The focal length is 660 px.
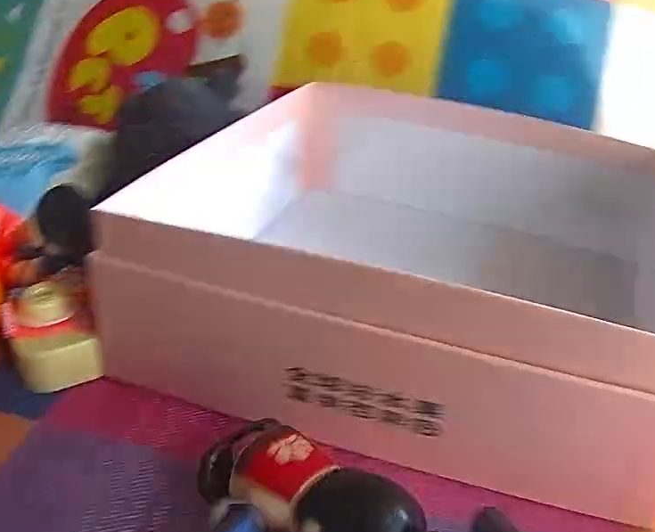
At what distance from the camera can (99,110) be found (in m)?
0.428

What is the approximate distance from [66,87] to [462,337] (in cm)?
37.1

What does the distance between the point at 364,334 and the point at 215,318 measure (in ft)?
0.159

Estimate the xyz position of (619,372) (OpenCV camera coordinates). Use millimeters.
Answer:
(78, 27, 164)

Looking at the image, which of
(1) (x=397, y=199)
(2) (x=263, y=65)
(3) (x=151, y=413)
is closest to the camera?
(3) (x=151, y=413)

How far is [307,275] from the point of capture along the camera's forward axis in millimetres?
187

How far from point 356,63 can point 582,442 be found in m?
0.288

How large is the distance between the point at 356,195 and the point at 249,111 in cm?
9.3

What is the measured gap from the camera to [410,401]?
0.625 ft

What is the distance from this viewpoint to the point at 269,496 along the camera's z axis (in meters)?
0.167

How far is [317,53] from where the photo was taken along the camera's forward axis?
1.319ft

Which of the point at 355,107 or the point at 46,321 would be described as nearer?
the point at 46,321

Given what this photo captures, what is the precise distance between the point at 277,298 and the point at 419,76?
0.243 meters

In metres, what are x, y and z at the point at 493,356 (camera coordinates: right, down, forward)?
(0.045, 0.024, 0.175)

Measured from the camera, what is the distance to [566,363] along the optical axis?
16.9 centimetres

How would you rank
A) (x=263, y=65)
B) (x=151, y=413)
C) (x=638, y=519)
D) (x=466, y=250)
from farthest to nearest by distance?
(x=263, y=65) > (x=466, y=250) > (x=151, y=413) > (x=638, y=519)

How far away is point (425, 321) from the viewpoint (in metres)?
0.179

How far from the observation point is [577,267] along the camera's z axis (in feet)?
1.073

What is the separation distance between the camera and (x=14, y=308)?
23.8 cm

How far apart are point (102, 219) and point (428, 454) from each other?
0.127 m

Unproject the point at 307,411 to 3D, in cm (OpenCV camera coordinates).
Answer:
(-0.6, 4.6, 20.7)

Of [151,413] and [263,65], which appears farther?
[263,65]

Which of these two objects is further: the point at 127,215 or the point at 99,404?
the point at 99,404
